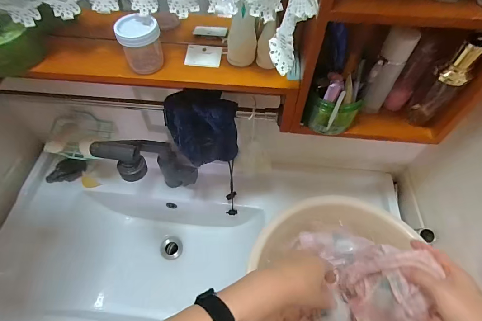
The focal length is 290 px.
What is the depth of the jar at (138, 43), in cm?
41.5
